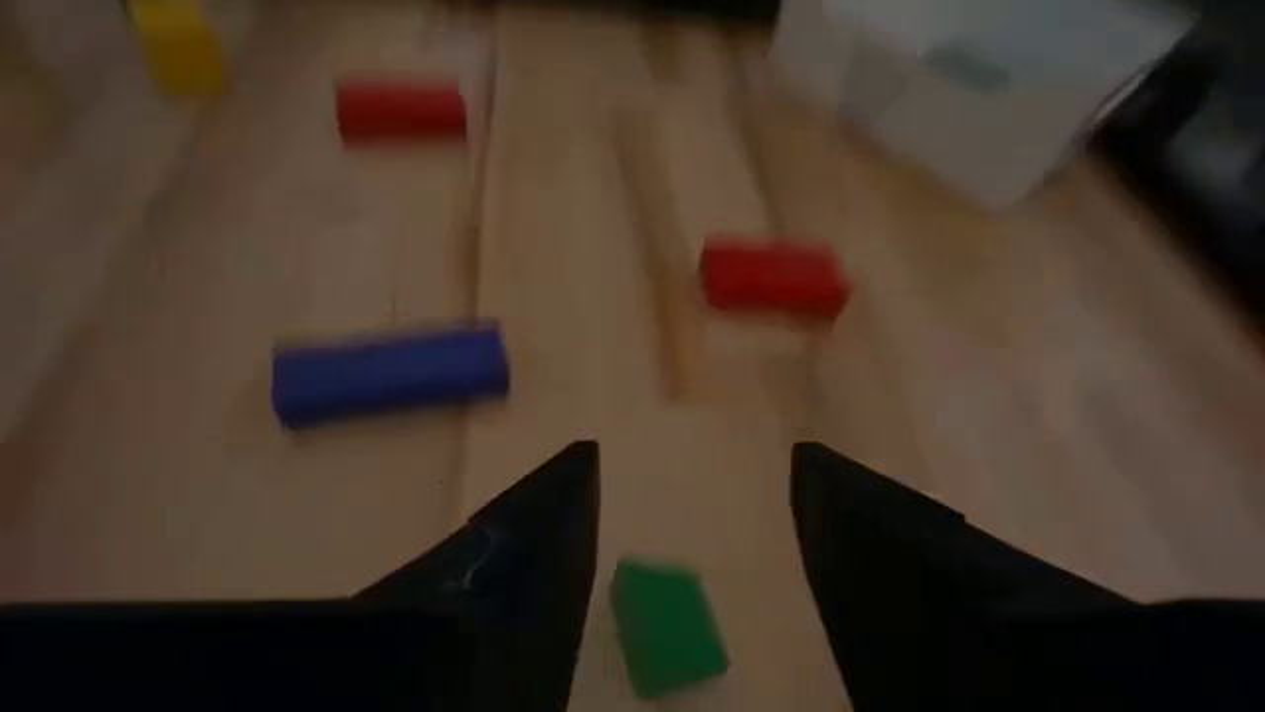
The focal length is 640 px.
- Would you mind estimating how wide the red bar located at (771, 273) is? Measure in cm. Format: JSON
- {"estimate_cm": 3.5}
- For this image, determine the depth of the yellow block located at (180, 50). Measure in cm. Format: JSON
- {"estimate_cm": 30.9}
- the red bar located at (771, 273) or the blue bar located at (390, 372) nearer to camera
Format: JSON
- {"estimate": "blue bar"}
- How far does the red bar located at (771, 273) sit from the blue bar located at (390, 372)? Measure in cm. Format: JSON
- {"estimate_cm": 15.6}
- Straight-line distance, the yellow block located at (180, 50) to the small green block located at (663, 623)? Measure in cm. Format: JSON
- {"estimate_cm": 34.6}
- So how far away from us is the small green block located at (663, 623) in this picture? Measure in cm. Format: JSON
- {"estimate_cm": 17.6}
